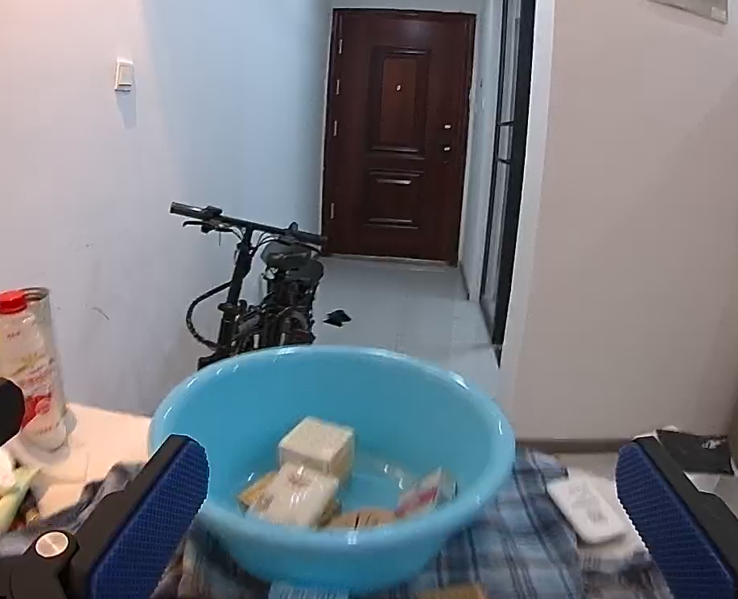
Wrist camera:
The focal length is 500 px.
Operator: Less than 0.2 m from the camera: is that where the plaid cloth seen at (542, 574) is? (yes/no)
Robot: no
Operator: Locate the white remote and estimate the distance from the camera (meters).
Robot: (590, 506), 0.43 m
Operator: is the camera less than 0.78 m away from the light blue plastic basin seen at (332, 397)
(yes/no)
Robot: yes
